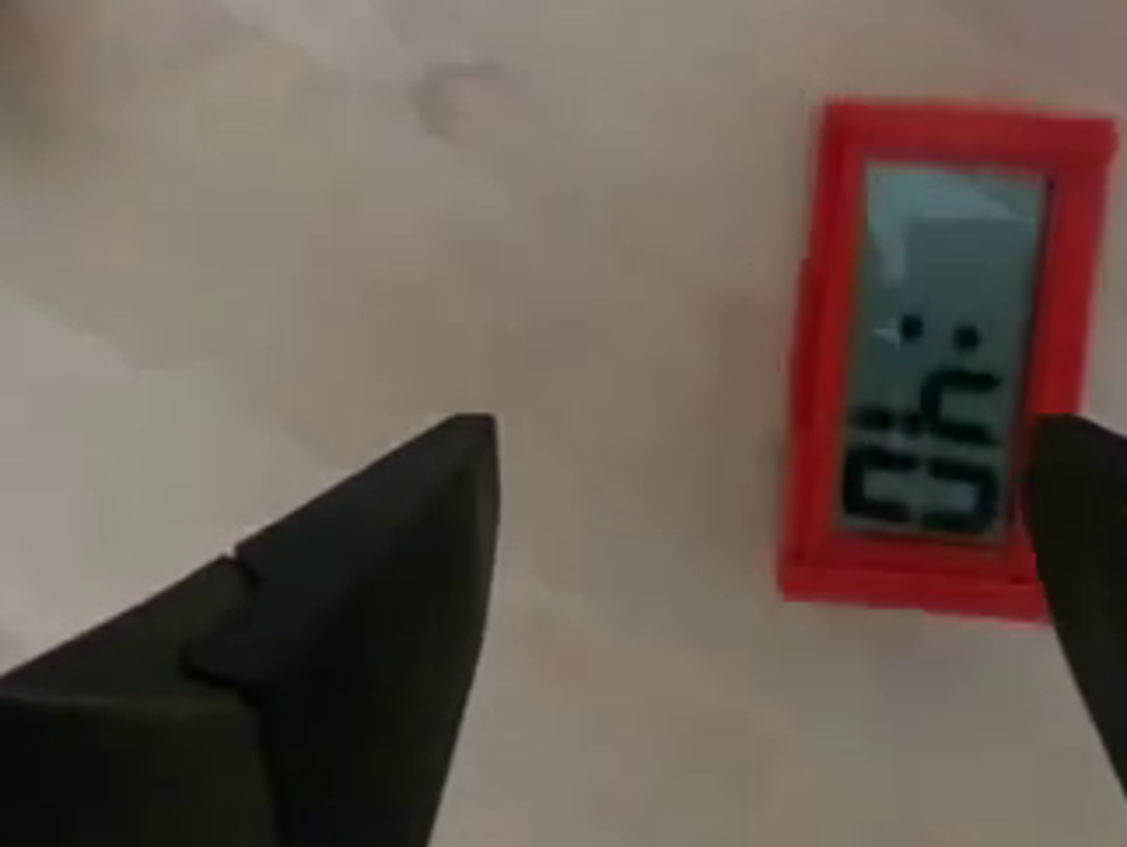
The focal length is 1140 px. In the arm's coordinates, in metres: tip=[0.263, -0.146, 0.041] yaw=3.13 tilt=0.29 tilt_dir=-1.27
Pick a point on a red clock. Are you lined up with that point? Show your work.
Red clock: at (943, 358)
Where the gripper would land: (757, 369)
Offset right in the picture ≈ 0.024 m
Offset up in the picture ≈ 0.004 m
Picture right, in the arm's axes = (cos(yaw), sin(yaw)) = (cos(3.13), sin(3.13)) = (-1.000, 0.012)
Picture up, in the arm's axes = (-sin(yaw), cos(yaw)) = (-0.012, -1.000)
Move = offset right × picture right + offset up × picture up = 0.024 × (-1.000, 0.012) + 0.004 × (-0.012, -1.000) = (-0.024, -0.004) m
Goal = tip + move = (0.263, -0.146) + (-0.024, -0.004) = (0.239, -0.150) m
Distance to move = √((-0.024)² + (-0.004)²) = 0.024 m
Lined up (within 0.02 m)? 0.024 ≥ 0.02, so no
